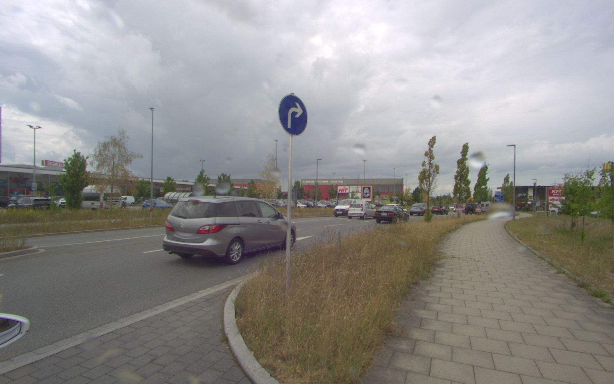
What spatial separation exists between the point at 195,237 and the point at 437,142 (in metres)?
17.0

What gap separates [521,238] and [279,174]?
93.4 ft

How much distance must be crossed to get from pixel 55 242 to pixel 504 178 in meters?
62.4

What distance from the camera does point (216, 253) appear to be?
6920 mm

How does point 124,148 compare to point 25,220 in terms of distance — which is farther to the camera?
point 124,148

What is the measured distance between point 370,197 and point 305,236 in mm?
47407

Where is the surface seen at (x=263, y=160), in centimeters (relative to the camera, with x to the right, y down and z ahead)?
(-532, -437, 3846)

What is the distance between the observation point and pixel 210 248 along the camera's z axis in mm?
6859

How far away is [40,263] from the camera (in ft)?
22.8

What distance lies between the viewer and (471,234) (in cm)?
1590

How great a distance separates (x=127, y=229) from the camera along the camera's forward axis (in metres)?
15.4

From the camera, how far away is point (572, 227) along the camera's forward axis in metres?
34.2

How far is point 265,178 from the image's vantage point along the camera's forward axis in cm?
3842

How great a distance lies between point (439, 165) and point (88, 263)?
19068mm

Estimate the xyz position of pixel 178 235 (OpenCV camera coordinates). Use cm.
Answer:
(-287, 80, 697)

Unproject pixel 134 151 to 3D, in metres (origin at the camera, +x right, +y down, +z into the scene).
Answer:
(-13.04, -3.36, 23.69)

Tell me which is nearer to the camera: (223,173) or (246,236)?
(246,236)

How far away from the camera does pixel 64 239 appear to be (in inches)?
439

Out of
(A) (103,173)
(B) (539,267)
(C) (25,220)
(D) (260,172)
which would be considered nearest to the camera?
(B) (539,267)

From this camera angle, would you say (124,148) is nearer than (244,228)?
No

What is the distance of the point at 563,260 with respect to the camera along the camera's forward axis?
317 inches

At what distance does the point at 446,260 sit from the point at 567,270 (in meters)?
2.39

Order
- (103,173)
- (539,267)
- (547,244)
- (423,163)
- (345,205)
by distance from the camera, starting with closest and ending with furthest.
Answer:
(539,267), (547,244), (423,163), (103,173), (345,205)
